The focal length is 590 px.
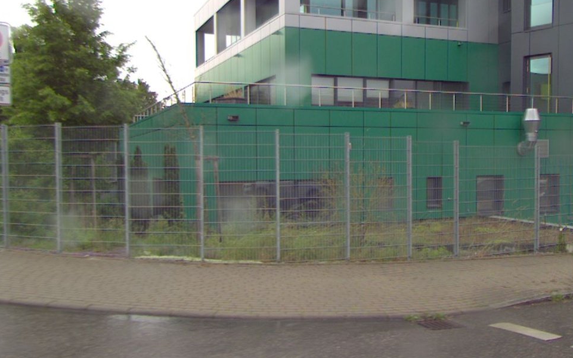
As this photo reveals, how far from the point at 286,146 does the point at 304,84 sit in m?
6.65

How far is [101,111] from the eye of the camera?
1256 cm

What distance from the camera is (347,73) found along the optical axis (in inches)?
1004

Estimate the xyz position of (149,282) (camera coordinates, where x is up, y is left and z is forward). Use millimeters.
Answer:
(-1332, 1819, 7890)

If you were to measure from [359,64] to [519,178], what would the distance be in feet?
26.5

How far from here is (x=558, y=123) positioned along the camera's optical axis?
22528 mm

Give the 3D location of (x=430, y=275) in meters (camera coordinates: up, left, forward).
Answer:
(-1.41, -2.21, 8.90)

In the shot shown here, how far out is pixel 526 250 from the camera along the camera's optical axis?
11.7 metres

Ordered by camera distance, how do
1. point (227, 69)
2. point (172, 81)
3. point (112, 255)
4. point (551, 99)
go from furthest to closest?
point (227, 69), point (551, 99), point (172, 81), point (112, 255)

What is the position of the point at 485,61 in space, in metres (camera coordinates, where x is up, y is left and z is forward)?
(5.41, -9.55, 27.92)

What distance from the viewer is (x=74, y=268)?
8.50 meters

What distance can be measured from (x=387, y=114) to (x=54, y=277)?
13860 millimetres

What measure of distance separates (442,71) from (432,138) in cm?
765

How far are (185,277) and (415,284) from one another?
10.6 feet

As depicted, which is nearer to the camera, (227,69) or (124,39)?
(124,39)

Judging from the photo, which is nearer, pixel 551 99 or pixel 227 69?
pixel 551 99

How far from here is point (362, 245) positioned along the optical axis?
10247 millimetres

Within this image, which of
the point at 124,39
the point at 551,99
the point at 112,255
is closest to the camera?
the point at 112,255

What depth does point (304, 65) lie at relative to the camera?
2446cm

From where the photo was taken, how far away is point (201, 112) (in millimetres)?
17386

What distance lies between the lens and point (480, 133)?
2116 cm

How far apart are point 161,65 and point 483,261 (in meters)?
7.05

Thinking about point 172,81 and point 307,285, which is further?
point 172,81
